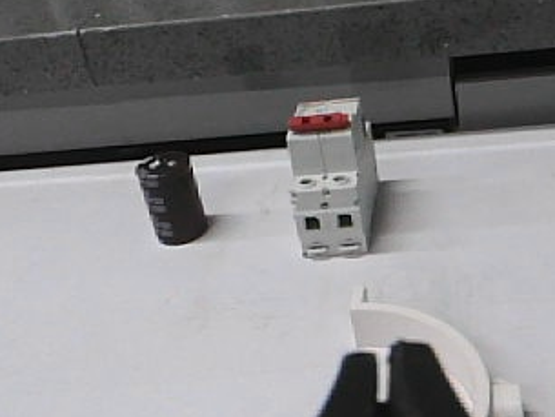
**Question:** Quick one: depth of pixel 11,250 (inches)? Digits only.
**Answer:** 21.8

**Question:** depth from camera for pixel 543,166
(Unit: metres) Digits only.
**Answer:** 0.517

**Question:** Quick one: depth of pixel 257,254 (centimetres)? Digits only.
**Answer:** 49.6

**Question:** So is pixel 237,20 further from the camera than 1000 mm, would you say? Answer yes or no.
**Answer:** No.

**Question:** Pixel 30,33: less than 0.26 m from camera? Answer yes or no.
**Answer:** No.

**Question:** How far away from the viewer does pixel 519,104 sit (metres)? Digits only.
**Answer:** 0.564

